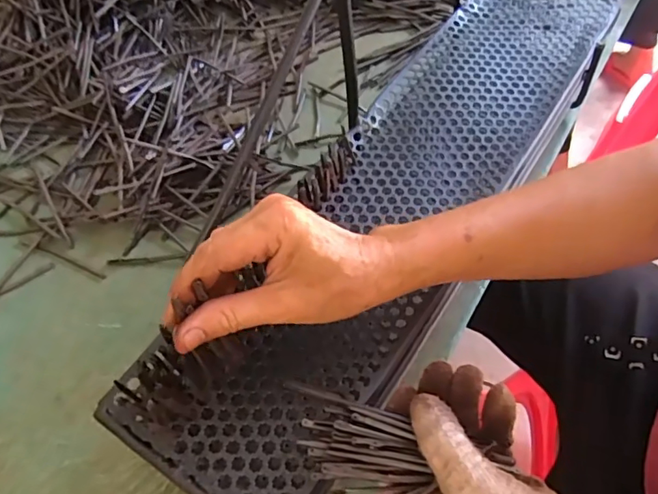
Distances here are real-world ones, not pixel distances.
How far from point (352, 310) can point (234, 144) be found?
0.300 meters

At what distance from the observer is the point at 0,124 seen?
1.928 feet

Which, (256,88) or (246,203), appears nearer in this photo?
(246,203)

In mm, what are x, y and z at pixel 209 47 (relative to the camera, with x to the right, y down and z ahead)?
(-142, -241, 636)

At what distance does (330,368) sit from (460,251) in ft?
0.373

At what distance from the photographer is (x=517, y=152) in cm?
42.8

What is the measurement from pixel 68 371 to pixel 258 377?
196 millimetres

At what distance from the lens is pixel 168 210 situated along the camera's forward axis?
51.1 cm

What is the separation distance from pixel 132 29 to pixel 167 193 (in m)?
0.269

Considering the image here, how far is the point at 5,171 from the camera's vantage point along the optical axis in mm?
553

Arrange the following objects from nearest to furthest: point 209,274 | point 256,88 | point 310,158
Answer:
point 209,274, point 310,158, point 256,88

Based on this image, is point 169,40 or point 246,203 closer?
point 246,203

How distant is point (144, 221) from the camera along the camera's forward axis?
50.8 cm

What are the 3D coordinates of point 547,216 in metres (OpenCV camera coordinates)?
(0.136, -0.019, 0.310)

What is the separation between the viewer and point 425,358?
1.379 feet

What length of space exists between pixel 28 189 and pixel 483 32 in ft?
1.595

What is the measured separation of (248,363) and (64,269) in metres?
0.247

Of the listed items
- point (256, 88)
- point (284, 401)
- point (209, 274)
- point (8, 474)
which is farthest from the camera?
point (256, 88)

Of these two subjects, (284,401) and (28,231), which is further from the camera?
(28,231)

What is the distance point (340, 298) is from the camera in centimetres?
28.5

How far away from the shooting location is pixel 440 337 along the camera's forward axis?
427 millimetres

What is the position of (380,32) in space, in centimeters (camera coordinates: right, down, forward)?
(6.7, -27.4, 65.9)

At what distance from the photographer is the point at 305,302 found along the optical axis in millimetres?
279
